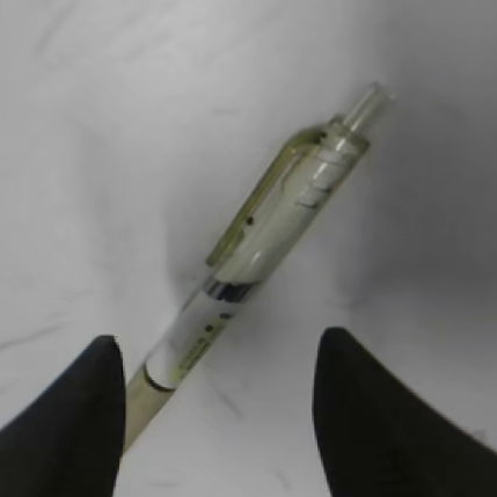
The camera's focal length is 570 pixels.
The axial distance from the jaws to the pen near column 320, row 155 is 22 mm.
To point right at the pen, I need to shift 22 mm right and 42 mm up.
